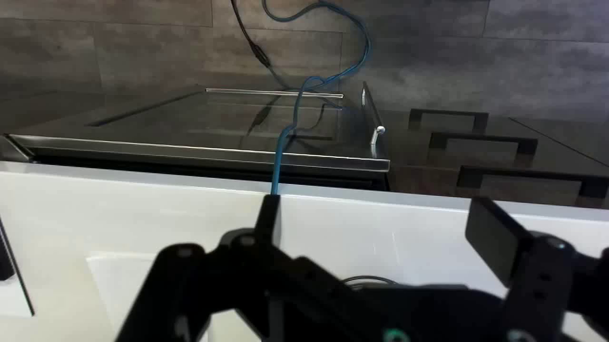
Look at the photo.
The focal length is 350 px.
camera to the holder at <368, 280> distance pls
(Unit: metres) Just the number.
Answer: 0.501
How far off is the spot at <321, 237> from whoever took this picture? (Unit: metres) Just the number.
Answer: 0.488
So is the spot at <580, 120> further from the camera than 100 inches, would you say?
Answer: no
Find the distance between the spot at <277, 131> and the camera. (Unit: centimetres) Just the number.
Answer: 61.8
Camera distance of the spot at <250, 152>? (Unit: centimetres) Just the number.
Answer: 49.6
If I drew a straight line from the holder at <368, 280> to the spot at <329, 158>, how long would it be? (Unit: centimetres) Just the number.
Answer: 18.4
